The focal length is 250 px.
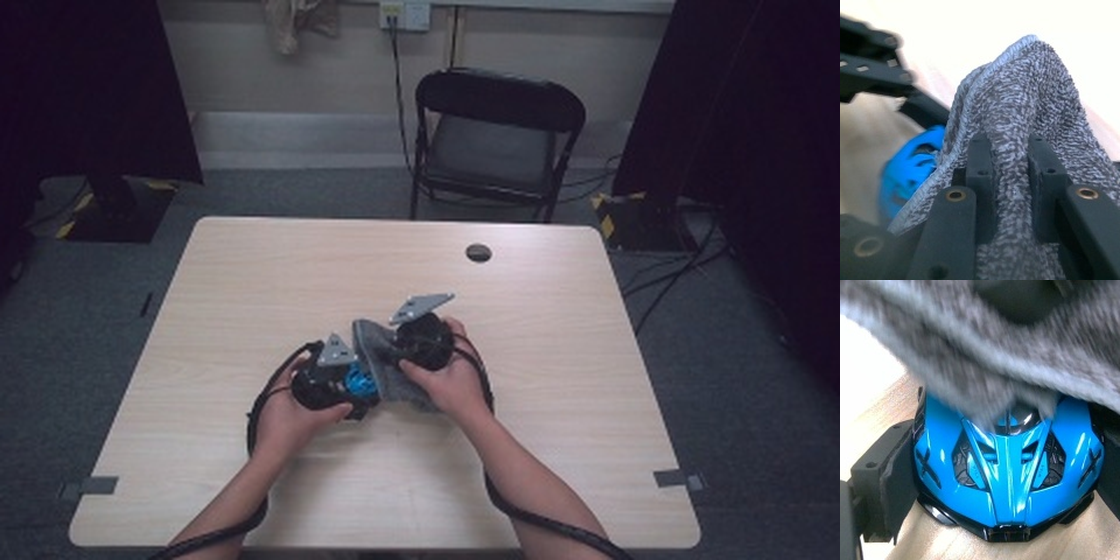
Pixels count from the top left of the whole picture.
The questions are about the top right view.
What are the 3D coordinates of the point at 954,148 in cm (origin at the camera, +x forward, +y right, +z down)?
(9.8, -1.0, 0.3)

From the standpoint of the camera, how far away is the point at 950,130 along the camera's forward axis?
0.109 m

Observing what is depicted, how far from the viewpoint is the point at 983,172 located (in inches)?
2.70

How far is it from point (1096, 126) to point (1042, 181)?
12.3cm

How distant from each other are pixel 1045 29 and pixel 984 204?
0.677ft

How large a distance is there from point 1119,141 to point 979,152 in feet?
0.416

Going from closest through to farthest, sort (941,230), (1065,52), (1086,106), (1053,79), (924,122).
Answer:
(941,230), (1053,79), (924,122), (1086,106), (1065,52)

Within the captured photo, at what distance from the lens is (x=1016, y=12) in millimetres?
242

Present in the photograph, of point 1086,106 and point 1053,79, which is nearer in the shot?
point 1053,79

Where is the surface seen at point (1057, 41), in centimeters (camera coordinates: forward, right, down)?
(21.8, 6.7, -8.5)

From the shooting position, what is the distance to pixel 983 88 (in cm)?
9.5

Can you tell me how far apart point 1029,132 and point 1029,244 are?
37mm

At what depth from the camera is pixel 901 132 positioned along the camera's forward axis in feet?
0.579

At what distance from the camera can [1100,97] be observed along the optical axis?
7.26 inches

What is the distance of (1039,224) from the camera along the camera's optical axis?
7.0cm

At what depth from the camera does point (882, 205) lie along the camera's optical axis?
138mm

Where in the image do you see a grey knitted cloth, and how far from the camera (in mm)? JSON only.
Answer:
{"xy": [1016, 98], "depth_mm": 87}

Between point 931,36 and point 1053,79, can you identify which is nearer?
point 1053,79
